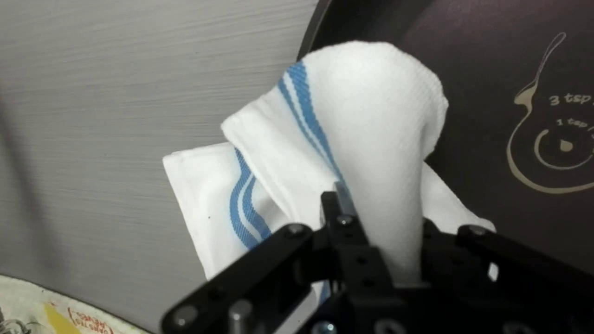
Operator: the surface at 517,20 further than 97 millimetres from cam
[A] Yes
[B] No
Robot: [A] Yes
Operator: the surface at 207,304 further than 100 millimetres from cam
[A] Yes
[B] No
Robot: [B] No
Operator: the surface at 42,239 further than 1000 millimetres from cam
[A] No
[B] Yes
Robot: [A] No
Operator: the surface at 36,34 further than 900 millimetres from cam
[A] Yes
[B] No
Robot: [B] No
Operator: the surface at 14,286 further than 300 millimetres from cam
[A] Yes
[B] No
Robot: [A] Yes
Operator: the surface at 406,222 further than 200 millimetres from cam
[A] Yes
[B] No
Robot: [B] No
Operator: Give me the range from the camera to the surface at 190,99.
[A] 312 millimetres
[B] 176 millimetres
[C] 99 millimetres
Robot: [A] 312 millimetres
